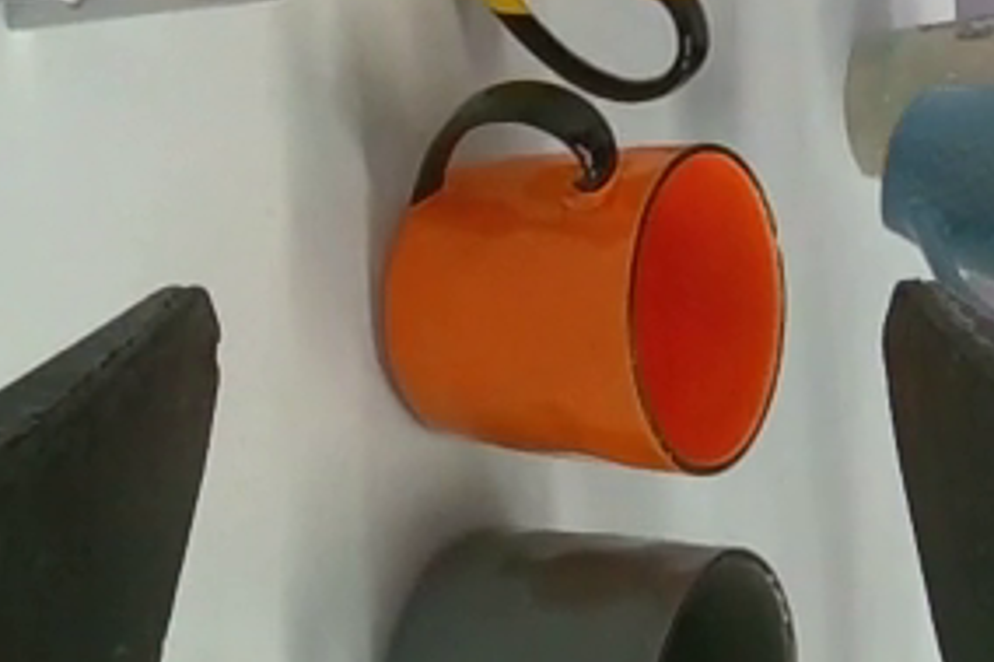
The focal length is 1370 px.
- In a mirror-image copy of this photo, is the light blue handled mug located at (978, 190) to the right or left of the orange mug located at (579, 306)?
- Left.
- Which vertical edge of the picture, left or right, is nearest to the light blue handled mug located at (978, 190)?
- Right.
